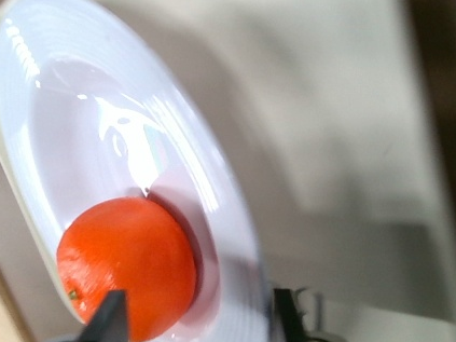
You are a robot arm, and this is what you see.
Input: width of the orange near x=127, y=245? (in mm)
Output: 59 mm
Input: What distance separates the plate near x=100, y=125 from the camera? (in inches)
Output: 8.8 in
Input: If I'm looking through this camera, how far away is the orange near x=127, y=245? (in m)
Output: 0.186 m
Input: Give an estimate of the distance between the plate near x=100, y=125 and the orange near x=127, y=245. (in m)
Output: 0.071 m
